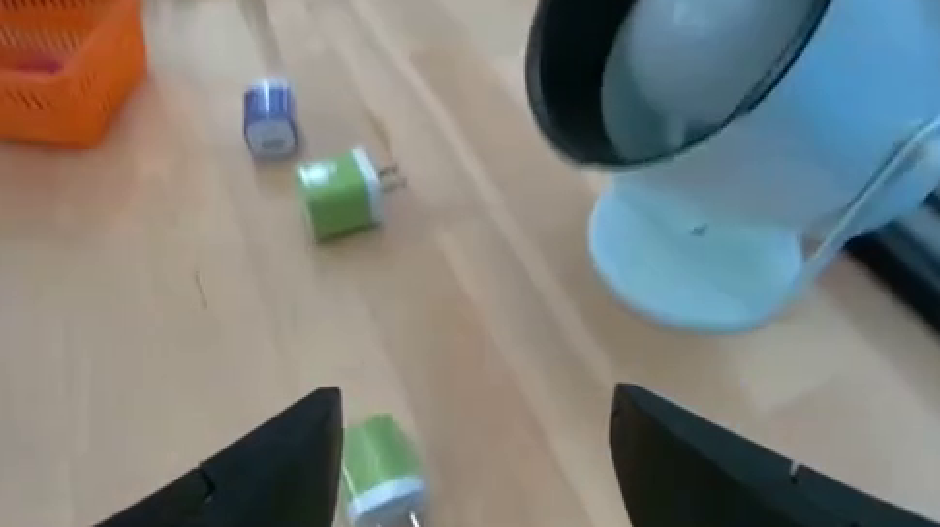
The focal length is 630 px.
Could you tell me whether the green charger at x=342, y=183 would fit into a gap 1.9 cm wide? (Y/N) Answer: N.
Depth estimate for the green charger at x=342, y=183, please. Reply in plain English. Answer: It's roughly 31 cm from the lens.
